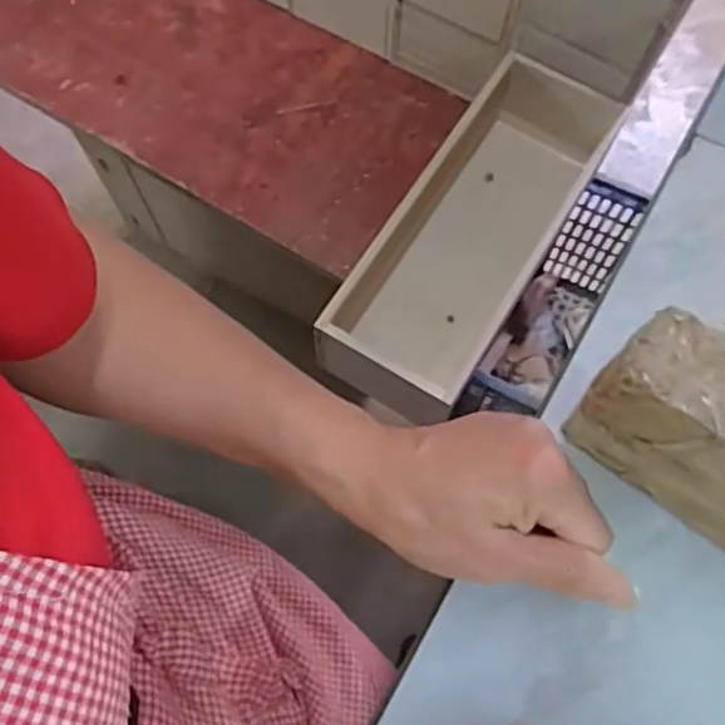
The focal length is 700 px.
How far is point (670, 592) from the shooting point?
0.349 metres

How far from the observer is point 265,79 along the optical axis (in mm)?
767

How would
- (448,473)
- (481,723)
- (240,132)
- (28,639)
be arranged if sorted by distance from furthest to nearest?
(240,132)
(481,723)
(448,473)
(28,639)

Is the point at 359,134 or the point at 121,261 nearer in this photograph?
the point at 121,261

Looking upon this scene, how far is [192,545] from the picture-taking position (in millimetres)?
385

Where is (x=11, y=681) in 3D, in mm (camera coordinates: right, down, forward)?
(-79, 72, 158)

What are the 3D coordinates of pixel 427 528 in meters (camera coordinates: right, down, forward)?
(0.027, 0.069, 0.293)

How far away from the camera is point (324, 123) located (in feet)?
2.436

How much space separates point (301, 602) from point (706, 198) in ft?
1.168

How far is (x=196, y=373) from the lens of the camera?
30.9cm

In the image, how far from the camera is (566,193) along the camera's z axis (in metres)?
0.615

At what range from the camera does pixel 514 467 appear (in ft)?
0.946

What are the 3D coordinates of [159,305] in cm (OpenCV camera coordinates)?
(-9.1, -2.6, 31.8)

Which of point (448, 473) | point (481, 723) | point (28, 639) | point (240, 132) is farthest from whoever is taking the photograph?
point (240, 132)

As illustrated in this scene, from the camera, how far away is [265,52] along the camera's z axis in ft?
2.540

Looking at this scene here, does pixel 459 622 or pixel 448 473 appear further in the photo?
pixel 459 622

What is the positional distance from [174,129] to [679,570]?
63.3cm

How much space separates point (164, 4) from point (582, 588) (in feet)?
2.515

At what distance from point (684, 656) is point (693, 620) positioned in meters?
0.018

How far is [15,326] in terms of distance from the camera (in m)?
0.232

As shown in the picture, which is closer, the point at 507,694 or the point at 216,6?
the point at 507,694

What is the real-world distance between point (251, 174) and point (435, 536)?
20.19 inches

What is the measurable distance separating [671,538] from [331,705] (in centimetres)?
21.7
